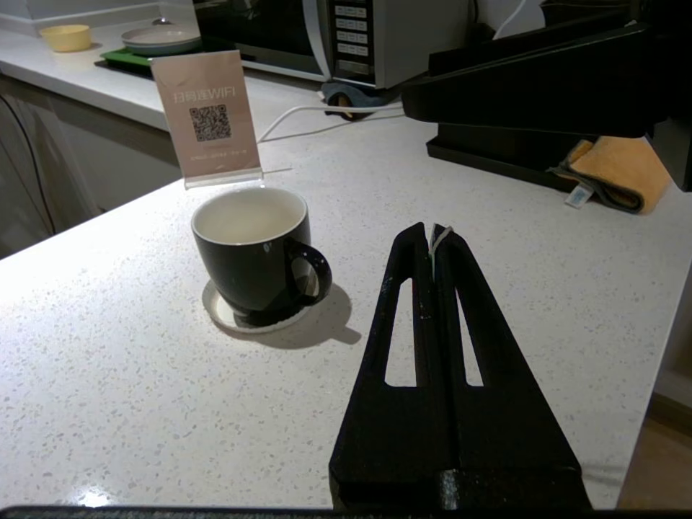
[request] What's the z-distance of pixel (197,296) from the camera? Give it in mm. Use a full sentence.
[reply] Relative to the camera, pixel (197,296) sits at a depth of 454 millimetres.
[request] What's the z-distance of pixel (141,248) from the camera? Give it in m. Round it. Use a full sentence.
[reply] The distance from the camera to pixel (141,248) is 0.52 metres.
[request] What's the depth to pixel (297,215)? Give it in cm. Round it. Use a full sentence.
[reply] The depth of pixel (297,215) is 40 centimetres.
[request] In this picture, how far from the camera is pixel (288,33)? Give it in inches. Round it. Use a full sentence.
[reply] Seen from the camera, pixel (288,33) lies at a depth of 35 inches.
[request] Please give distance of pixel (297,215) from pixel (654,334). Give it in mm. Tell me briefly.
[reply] Straight-line distance, pixel (297,215) to pixel (654,334): 322 millimetres.
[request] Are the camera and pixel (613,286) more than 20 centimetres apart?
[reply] Yes.
